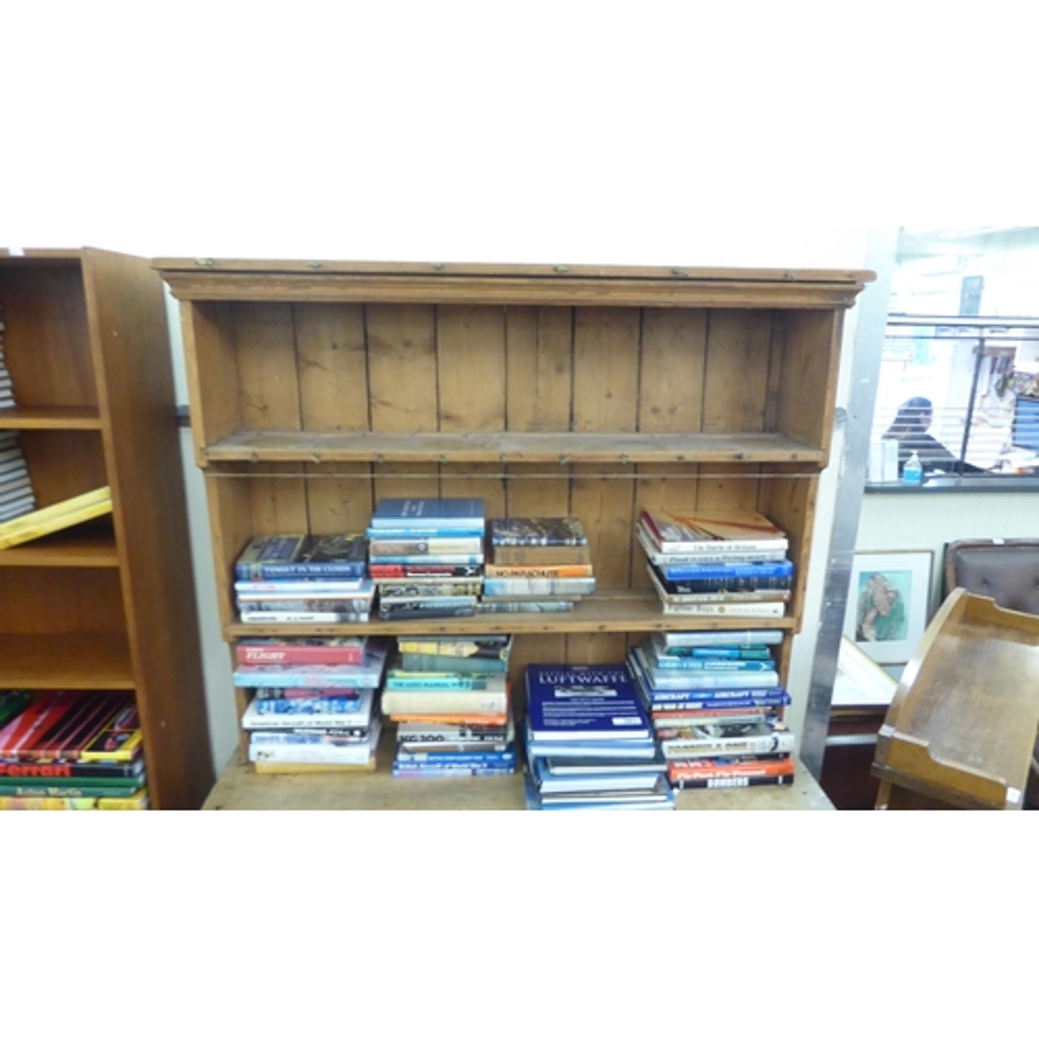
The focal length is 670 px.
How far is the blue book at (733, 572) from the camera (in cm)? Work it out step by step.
Opposite edges: (659, 572), (793, 568)
Real size ≈ 28.5 cm
Size in pixels = √((793 − 659)² + (572 − 568)²) = 134 px
Depth = focal length × real size / size in pixels = 670 × 28.5 / 134 = 142.5 cm
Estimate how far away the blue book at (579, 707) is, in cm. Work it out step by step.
Opposite edges: (526, 707), (644, 707)
Real size ≈ 26.2 cm
Size in pixels = 644 − 526 = 118 px
Depth = focal length × real size / size in pixels = 670 × 26.2 / 118 = 148.8 cm
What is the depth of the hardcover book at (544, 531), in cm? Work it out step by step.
Opposite edges: (489, 531), (584, 531)
Real size ≈ 21.1 cm
Size in pixels = 584 − 489 = 95 px
Depth = focal length × real size / size in pixels = 670 × 21.1 / 95 = 148.8 cm
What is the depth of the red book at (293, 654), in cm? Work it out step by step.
Opposite edges: (235, 652), (366, 651)
Real size ≈ 28.3 cm
Size in pixels = √((366 − 235)² + (652 − 651)²) = 131 px
Depth = focal length × real size / size in pixels = 670 × 28.3 / 131 = 144.7 cm
